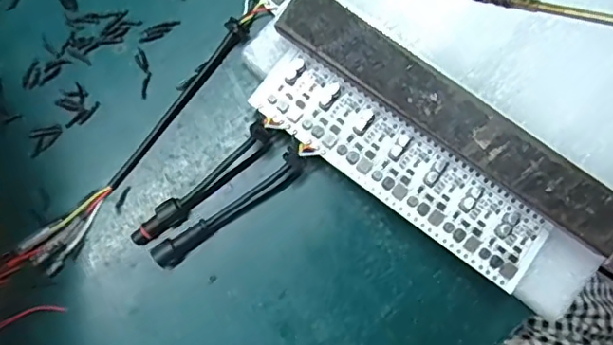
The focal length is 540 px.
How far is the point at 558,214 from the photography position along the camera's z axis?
27.5cm

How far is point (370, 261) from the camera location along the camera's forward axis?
30.4 centimetres

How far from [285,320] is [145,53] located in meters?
0.17

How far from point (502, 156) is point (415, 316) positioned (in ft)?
0.33

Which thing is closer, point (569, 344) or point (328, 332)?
point (328, 332)

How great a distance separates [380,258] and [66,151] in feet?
0.61

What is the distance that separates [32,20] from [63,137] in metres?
0.07

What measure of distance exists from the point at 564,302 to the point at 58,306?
0.888 feet

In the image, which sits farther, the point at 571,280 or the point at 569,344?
the point at 569,344

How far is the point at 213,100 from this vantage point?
0.31m

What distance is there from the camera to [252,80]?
1.027 feet

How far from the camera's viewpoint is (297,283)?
0.30 meters

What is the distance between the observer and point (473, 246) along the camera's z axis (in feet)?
0.95

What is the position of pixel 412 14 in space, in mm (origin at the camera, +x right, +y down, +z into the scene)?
(60, -89, 306)

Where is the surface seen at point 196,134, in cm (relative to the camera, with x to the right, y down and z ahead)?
(-6.3, -2.2, 31.0)

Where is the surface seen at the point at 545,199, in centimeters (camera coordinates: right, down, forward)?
(12.2, 1.4, 27.5)

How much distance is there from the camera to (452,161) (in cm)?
29.5

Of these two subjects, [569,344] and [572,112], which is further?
[569,344]

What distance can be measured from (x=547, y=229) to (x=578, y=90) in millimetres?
79

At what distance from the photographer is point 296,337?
295 millimetres

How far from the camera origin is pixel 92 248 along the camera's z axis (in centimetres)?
29.4
